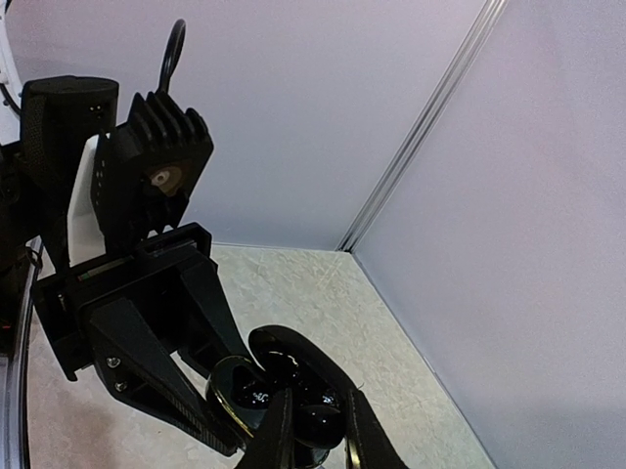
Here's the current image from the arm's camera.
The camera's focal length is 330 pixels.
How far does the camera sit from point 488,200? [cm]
60.2 centimeters
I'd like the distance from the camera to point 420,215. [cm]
74.1 centimeters
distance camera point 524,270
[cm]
52.6 centimeters
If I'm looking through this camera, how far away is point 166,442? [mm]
319 millimeters
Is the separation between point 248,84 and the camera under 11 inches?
no
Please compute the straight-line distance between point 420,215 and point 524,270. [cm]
28.0 centimeters
